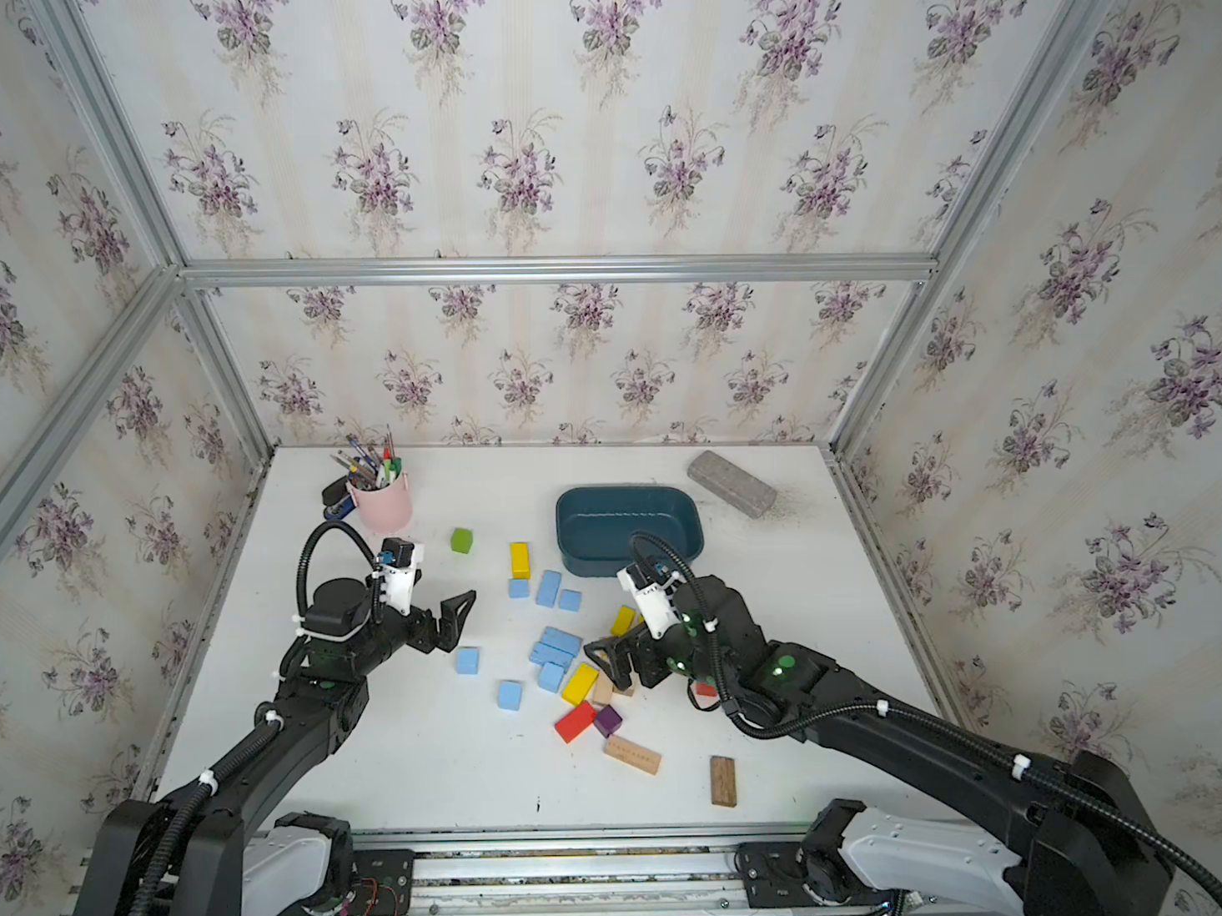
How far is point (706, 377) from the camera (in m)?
1.161
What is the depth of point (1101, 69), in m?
0.723
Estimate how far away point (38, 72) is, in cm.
71.3
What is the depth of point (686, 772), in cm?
83.1
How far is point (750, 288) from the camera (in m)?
1.033
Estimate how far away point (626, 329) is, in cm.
108.7
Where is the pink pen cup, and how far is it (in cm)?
(387, 510), 103.3 cm
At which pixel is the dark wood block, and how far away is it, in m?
(721, 767), 0.826 m
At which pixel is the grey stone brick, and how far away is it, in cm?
(731, 482), 113.7 cm
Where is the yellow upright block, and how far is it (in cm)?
(519, 554), 103.4 cm
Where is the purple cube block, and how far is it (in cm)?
(608, 719), 85.7 cm
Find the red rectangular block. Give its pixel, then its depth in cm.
(570, 727), 87.0 cm
